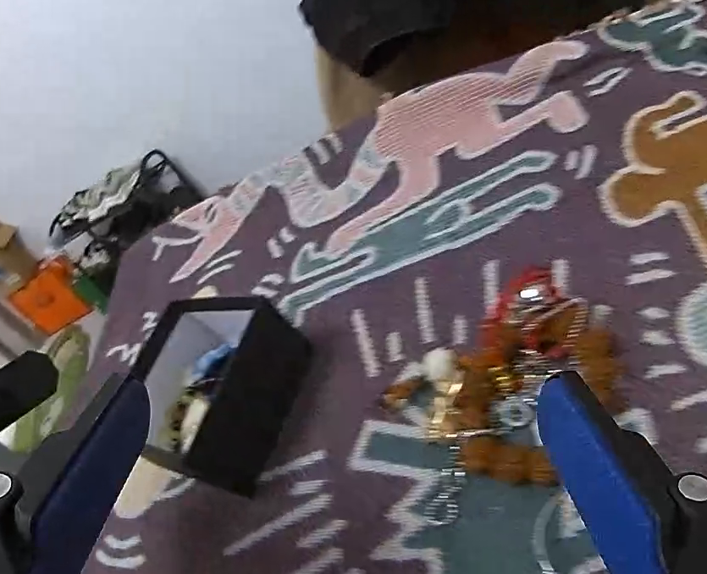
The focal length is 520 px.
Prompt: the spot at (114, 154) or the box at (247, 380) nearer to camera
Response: The box at (247, 380)

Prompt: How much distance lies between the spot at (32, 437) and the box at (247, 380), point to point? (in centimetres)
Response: 220.6 centimetres

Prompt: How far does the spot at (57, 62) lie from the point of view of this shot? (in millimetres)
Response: 1576 millimetres

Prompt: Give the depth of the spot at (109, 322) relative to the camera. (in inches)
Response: 20.9 inches

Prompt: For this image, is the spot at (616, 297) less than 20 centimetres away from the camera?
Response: No

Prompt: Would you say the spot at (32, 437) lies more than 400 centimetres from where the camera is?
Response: No

